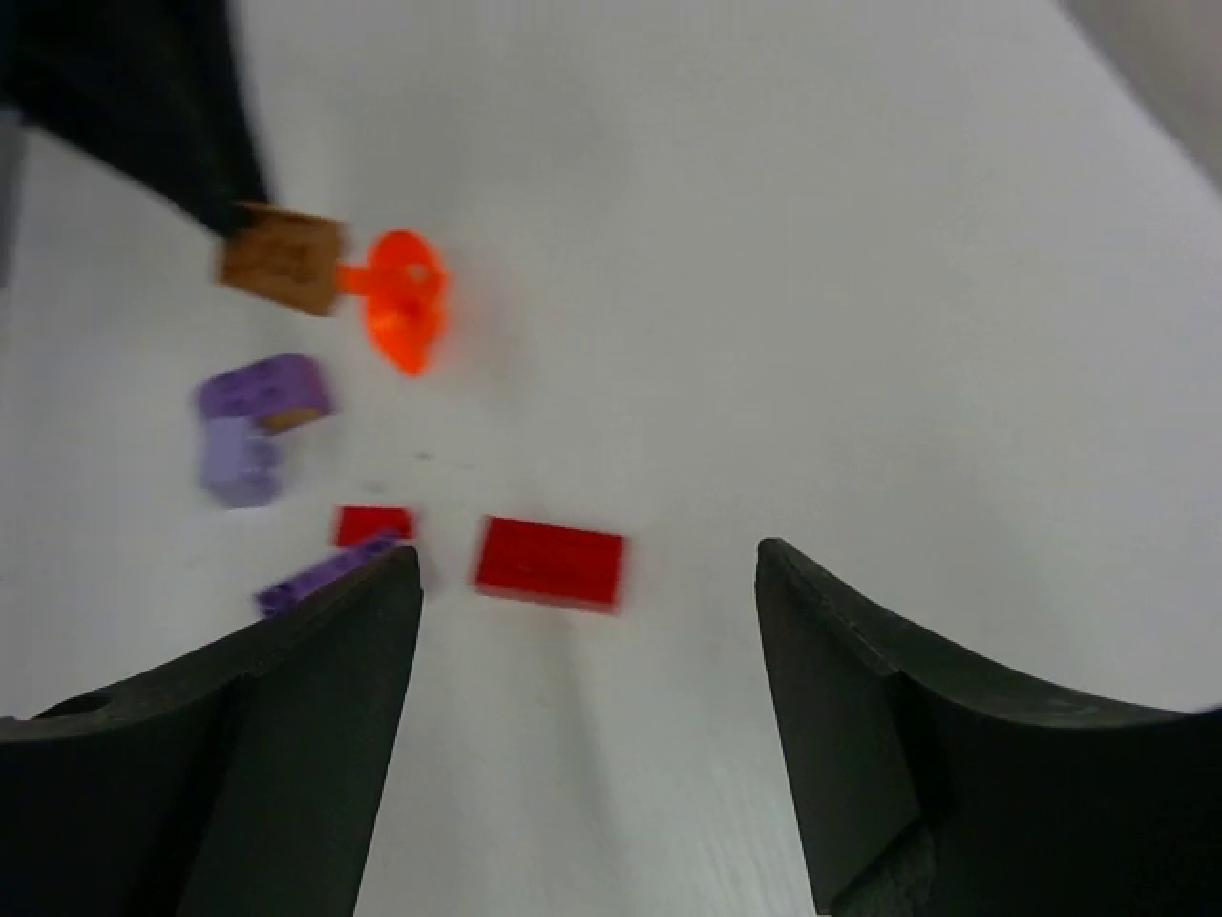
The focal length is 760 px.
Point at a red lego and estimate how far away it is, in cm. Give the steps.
Position in the image: (554, 564)
Endpoints: (481, 554), (619, 574)
Apparent span = sqrt((619 - 481)^2 + (574 - 554)^2) = 139 px
Actual span ≈ 6.0 cm
Depth = focal length * actual span / apparent span = 760 * 6.0 / 139 = 32.8 cm
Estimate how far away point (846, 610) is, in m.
0.104
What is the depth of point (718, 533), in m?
0.351
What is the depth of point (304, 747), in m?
0.093
